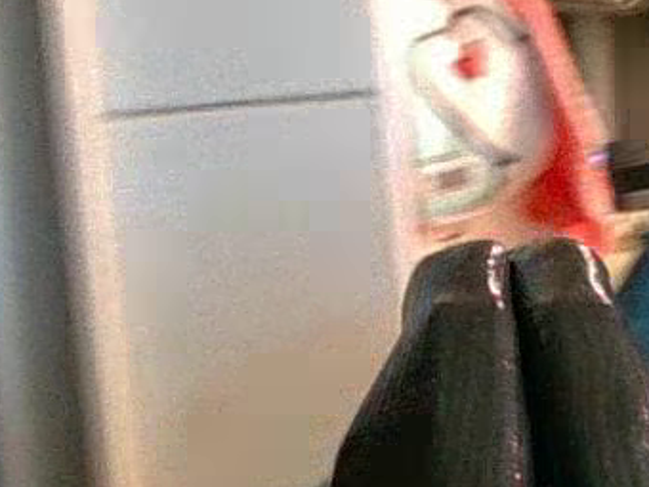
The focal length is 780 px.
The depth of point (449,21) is 44.7 centimeters.
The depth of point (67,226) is 37.3 centimeters.
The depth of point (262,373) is 37.4 centimeters.
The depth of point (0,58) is 36.8 centimeters.
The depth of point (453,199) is 44.6 centimeters.
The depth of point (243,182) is 37.1 centimeters.
